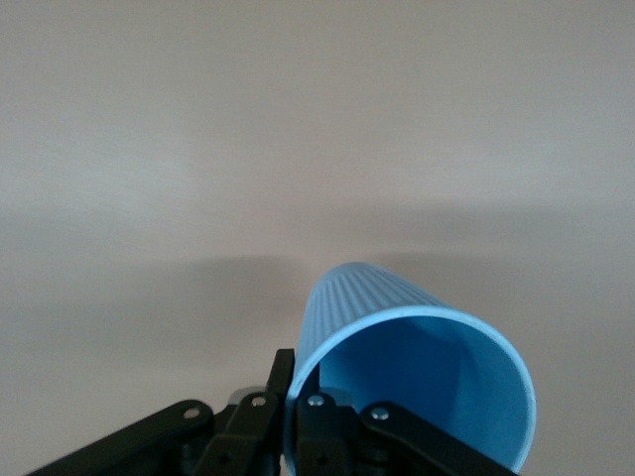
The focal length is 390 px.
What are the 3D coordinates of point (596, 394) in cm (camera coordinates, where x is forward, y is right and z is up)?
(34.5, 25.0, -13.8)

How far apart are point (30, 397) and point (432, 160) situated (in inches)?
14.66

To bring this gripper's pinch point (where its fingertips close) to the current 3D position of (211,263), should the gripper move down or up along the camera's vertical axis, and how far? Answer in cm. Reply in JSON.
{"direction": "up", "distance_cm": 4.6}

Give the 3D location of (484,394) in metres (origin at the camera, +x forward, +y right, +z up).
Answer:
(0.160, 0.069, -0.064)

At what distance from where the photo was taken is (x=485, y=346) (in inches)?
6.08

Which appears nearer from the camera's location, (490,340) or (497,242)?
(490,340)

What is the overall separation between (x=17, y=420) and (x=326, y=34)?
38.9 centimetres

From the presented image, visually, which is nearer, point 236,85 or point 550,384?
point 236,85

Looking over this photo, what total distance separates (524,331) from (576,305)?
52mm

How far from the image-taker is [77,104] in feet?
0.932

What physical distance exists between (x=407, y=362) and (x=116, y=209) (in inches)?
9.40

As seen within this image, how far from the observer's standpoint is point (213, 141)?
0.968ft

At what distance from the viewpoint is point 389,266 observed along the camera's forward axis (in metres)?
0.317

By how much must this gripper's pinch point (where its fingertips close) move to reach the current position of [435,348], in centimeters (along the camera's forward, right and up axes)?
(4.3, 7.2, 0.5)

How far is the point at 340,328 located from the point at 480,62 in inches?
11.05

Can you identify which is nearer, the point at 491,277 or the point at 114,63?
the point at 114,63

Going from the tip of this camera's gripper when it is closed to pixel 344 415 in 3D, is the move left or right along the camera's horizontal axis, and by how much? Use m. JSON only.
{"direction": "right", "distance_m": 0.018}

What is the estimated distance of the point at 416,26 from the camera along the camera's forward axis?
29.9cm

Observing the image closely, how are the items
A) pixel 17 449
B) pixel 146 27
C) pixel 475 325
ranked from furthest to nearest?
pixel 17 449 → pixel 146 27 → pixel 475 325

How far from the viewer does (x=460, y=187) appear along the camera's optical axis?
315mm

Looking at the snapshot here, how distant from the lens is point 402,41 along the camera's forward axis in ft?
0.983

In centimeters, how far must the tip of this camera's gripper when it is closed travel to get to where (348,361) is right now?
8.2

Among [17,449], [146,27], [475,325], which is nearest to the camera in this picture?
[475,325]

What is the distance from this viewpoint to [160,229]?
29.8 cm

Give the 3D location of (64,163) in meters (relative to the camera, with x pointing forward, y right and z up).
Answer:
(0.287, -0.193, 0.060)

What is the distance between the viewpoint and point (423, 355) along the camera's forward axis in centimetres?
21.4

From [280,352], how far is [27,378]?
0.265 meters
